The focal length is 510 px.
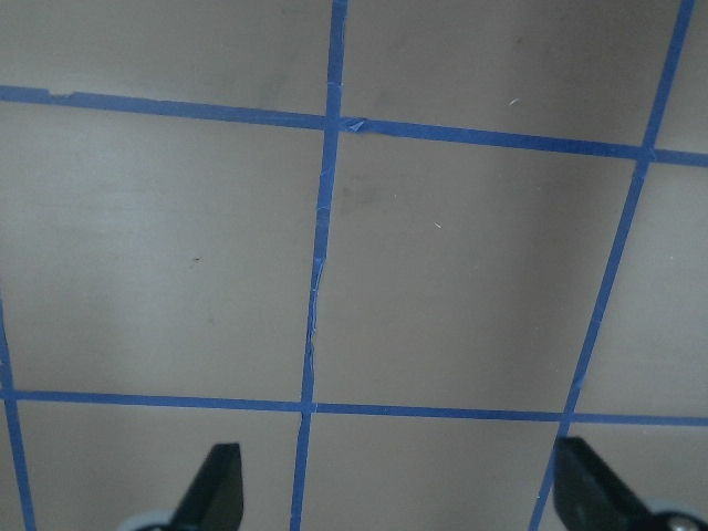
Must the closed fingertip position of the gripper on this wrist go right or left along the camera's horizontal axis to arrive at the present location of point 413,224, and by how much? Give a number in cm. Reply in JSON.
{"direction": "right", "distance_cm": 3.1}

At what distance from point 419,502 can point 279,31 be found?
0.423 meters

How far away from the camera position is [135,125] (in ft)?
1.148

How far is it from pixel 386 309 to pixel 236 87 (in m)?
0.199

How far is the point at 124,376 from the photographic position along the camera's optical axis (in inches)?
16.47

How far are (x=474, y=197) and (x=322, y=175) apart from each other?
0.376 ft

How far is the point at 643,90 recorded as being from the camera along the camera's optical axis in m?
0.366

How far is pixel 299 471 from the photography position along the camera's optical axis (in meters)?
0.465

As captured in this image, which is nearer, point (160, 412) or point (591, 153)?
point (591, 153)

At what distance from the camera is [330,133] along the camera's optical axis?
36.1 cm

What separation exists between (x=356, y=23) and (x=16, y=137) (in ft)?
0.795

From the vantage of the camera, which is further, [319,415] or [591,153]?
[319,415]

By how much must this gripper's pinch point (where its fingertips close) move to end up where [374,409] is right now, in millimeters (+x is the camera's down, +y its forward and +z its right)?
(66, 286, 4)

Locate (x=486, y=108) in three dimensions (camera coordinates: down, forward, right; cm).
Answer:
(-11.2, 36.3, 9.2)

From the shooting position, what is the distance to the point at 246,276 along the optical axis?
395 mm

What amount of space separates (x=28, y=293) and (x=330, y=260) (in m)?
0.229

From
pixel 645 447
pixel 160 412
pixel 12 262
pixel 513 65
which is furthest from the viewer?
pixel 645 447

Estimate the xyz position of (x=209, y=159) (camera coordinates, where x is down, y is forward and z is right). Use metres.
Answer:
(-0.076, 0.362, -0.103)

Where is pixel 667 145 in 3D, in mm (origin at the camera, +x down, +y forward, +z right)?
(-91, 381, 232)

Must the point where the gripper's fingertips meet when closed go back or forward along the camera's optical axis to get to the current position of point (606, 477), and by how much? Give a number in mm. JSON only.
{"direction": "back", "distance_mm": 40}

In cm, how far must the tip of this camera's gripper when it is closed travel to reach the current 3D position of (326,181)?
24.6

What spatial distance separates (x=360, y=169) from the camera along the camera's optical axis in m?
0.372

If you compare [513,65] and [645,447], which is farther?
[645,447]

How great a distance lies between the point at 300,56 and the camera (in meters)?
0.342

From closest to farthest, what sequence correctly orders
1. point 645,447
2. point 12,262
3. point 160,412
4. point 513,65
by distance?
point 513,65, point 12,262, point 160,412, point 645,447

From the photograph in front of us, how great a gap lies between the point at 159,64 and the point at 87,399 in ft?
0.898

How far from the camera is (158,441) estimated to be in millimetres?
443
